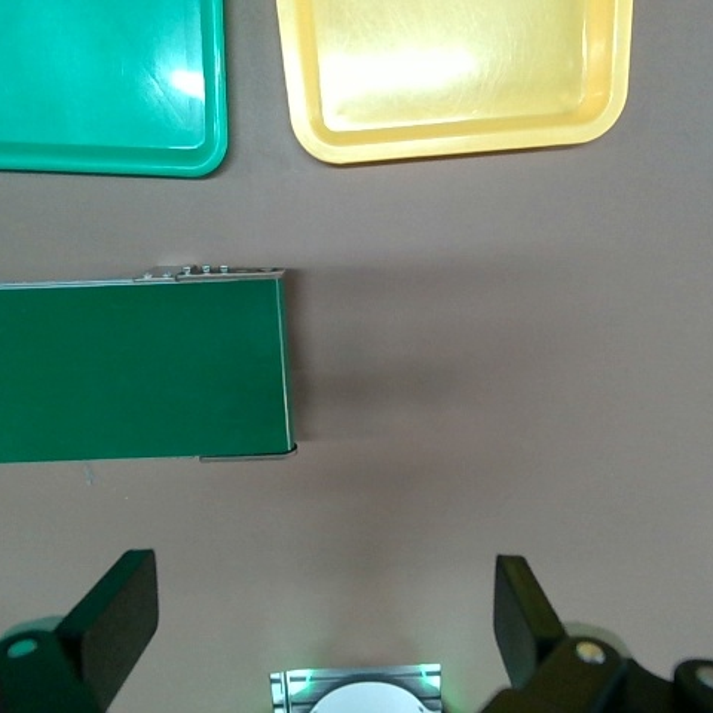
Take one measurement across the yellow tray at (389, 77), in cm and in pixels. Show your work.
Actual size ≈ 26.5 cm
Edges: (287, 81), (627, 81)
Apparent size = 627 - 287 = 340 px
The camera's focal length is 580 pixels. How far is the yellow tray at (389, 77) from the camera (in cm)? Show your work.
Distance from the camera = focal length × actual size / apparent size = 580 × 26.5 / 340 = 45.2 cm
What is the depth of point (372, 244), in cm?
50.2
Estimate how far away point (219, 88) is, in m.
0.446
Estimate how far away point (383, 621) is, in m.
0.634
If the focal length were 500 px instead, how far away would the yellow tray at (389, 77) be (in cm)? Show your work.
Distance from the camera = focal length × actual size / apparent size = 500 × 26.5 / 340 = 39.0 cm
